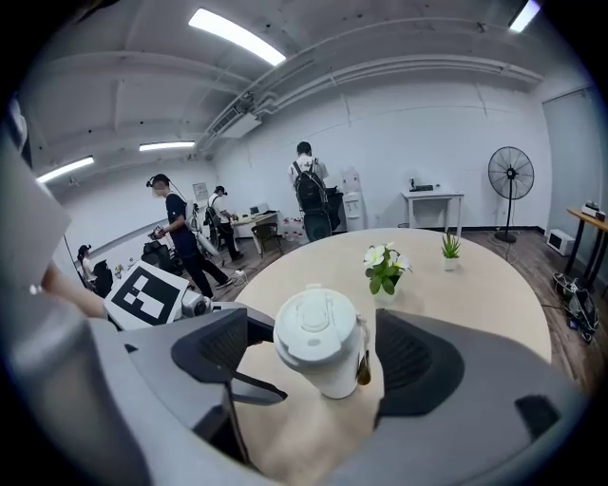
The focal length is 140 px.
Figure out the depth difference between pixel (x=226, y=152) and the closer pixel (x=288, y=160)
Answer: 2.2 ft
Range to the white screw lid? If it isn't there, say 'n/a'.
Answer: 0.3 ft
